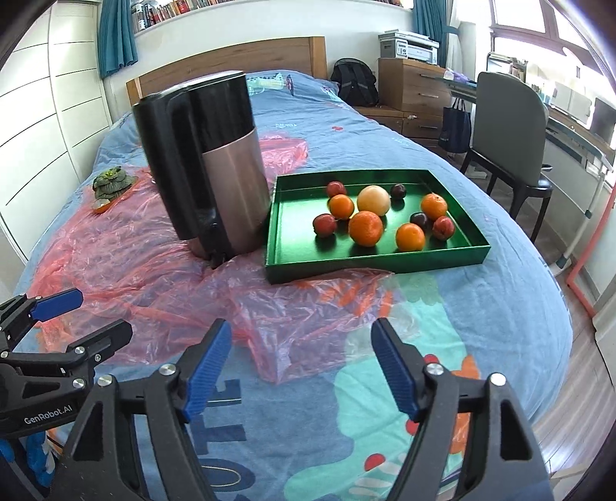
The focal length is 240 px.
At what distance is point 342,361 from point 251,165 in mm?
238

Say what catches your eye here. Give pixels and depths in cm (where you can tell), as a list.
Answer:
- bed (512, 293)
- green tray (371, 263): 26.0 cm

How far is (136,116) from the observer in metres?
0.126

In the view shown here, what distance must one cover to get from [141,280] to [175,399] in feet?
0.991

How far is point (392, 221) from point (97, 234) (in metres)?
0.624

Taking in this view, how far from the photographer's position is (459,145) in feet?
4.211

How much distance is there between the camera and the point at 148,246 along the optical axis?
13.48 inches

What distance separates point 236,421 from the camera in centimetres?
17.1

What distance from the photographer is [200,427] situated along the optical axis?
6.55 inches

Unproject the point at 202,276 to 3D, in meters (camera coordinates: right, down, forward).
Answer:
(-0.130, 0.024, 0.293)

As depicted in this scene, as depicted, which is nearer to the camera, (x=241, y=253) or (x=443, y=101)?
(x=241, y=253)

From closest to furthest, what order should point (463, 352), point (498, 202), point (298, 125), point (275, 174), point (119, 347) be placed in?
1. point (119, 347)
2. point (463, 352)
3. point (275, 174)
4. point (298, 125)
5. point (498, 202)

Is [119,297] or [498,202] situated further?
[498,202]

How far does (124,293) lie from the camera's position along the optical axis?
0.277 meters

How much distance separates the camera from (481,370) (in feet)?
0.549

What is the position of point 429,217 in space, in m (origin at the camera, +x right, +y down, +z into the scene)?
(0.199, -0.064, 0.324)

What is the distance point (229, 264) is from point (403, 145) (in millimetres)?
590

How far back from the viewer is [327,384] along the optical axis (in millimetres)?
187
